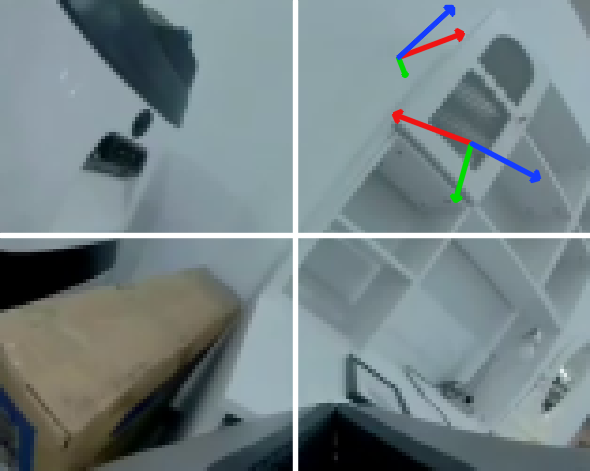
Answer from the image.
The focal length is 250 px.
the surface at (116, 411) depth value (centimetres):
20.8
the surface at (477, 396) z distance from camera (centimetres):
70.5
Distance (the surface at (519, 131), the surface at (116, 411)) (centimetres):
101.5
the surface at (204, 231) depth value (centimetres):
76.7
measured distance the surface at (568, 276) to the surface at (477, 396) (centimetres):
63.2
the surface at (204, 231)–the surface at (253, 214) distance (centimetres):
15.6
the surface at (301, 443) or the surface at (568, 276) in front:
surface at (301, 443)
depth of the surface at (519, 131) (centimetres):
54.1
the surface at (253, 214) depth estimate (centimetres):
77.0
